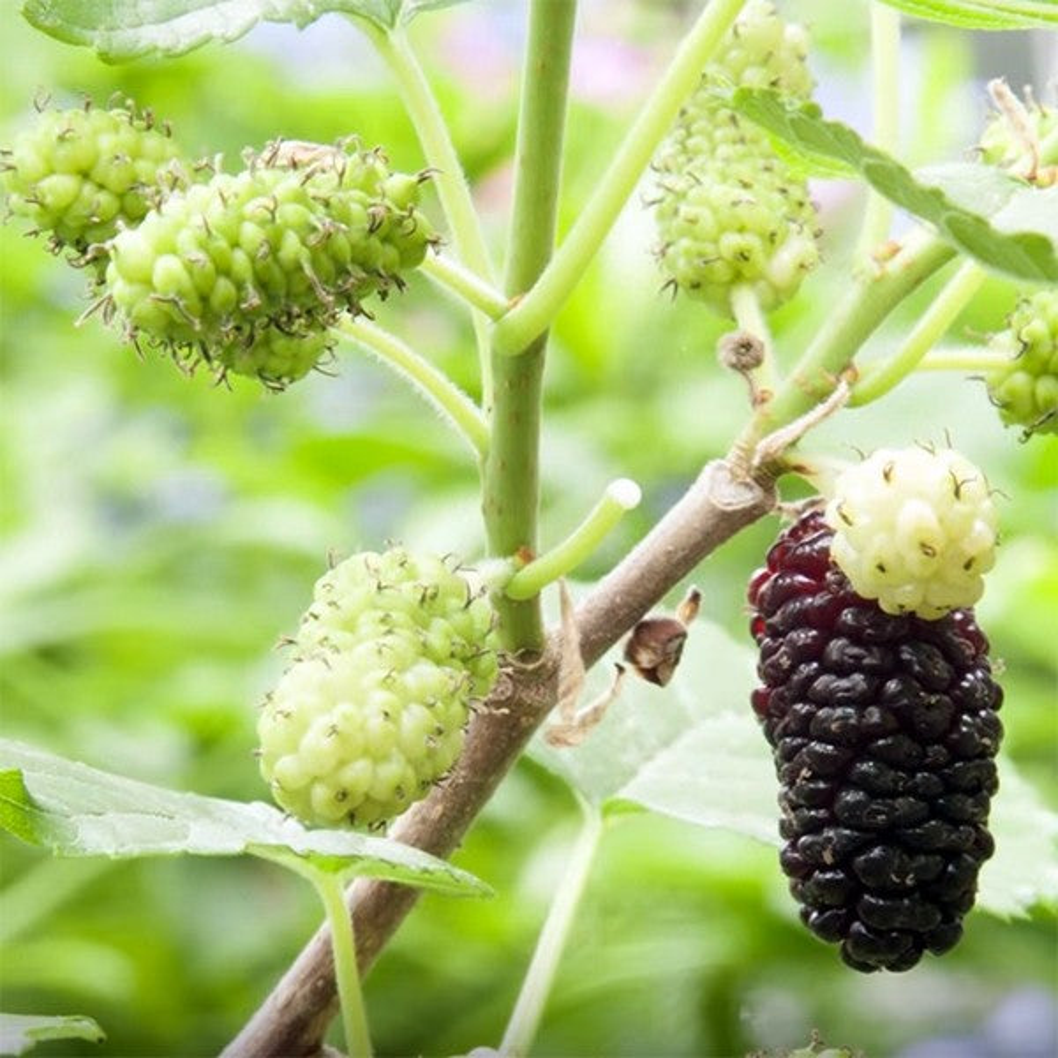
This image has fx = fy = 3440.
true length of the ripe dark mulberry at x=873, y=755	3 cm.
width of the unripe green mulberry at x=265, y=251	1 cm.
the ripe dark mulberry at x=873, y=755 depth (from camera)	21 cm.
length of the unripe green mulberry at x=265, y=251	2 cm.
